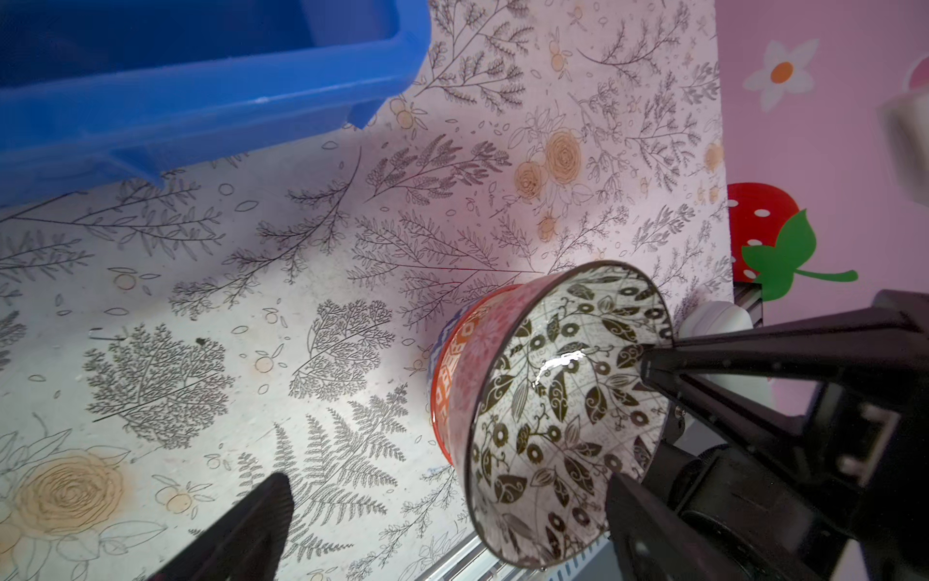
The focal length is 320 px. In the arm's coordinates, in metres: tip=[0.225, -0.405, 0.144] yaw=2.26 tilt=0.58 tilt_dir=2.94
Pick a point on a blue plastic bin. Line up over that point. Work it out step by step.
Blue plastic bin: pixel (143, 87)
Where the gripper would land: (353, 366)
Gap right in the picture ~ -0.067 m
Gap up in the picture ~ 0.102 m
Picture right, in the arm's axes = (cos(yaw), sin(yaw)) = (cos(2.26), sin(2.26)) = (-0.636, 0.772)
Picture up, in the arm's axes = (-sin(yaw), cos(yaw)) = (-0.772, -0.636)
Move = gap right * picture right + gap up * picture up = -0.067 * (-0.636, 0.772) + 0.102 * (-0.772, -0.636) = (-0.036, -0.117) m
Target = tip + move = (0.225, -0.405) + (-0.036, -0.117) = (0.189, -0.522) m
Length of the move = sqrt((-0.036)**2 + (-0.117)**2) = 0.122 m
Lined up before moving (within 0.02 m)? 0.122 >= 0.02, so no
